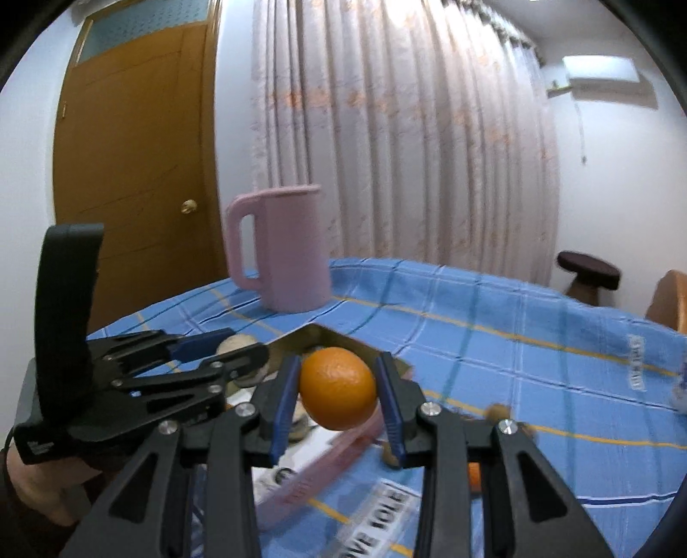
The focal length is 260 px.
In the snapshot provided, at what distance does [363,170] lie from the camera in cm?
103.0

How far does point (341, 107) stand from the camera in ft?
3.092

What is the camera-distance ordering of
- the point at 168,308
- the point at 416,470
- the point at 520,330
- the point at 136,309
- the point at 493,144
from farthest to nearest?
the point at 493,144, the point at 136,309, the point at 168,308, the point at 520,330, the point at 416,470

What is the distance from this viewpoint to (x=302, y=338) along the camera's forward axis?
324 millimetres

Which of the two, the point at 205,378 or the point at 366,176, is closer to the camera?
the point at 205,378

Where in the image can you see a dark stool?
(588, 274)

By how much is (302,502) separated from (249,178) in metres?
1.005

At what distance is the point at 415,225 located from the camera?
1256 millimetres

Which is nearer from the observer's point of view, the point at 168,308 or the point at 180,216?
the point at 168,308

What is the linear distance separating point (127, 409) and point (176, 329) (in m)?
0.366

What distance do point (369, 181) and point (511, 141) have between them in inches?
49.26

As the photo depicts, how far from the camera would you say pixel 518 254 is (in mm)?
1669

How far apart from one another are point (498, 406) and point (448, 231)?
1307 millimetres

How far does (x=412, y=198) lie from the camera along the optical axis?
1.208 m

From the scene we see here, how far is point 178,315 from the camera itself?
41.7 centimetres

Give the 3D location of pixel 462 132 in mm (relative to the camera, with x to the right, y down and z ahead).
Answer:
(686, -869, 1099)

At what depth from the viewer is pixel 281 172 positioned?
928 millimetres

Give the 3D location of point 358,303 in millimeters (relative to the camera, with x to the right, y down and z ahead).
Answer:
(42, 18, 472)
